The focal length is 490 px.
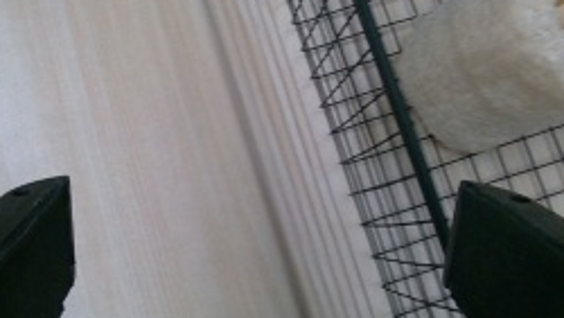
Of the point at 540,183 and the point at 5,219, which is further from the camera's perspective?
the point at 540,183

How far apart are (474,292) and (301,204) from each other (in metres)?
0.120

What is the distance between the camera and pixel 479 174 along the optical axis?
22.5 centimetres

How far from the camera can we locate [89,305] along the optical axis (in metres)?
0.190

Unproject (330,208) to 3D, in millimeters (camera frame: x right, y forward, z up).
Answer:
(20, 212, -21)

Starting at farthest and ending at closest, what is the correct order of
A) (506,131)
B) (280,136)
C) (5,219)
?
(280,136)
(506,131)
(5,219)

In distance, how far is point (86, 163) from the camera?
19.8cm

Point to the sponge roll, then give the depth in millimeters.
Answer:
(547, 32), 149 millimeters

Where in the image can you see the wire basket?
[364,55]

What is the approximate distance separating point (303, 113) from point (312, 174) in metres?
0.027

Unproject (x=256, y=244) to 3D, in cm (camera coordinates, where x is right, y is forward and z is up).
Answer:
(-1.1, 20.5, -3.6)

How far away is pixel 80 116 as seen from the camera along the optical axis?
0.659ft

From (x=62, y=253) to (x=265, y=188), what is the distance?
0.423 feet

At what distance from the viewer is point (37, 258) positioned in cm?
7.5

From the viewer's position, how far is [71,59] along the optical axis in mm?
204

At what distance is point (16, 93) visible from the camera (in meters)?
0.198

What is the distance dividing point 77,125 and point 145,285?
2.91 inches

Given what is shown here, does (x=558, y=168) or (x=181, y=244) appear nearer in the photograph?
(x=181, y=244)

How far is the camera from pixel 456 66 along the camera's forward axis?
178 mm
